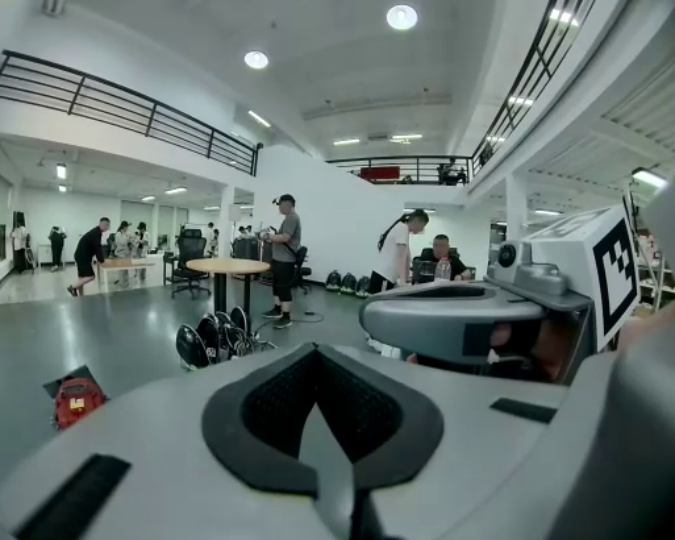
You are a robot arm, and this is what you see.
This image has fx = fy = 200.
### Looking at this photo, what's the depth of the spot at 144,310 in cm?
roughly 200 cm

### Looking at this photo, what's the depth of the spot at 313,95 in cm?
roughly 458 cm

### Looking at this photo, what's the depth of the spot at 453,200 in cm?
roughly 485 cm

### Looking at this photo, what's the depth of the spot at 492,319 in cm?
roughly 9 cm

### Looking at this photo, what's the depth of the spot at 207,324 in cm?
roughly 140 cm

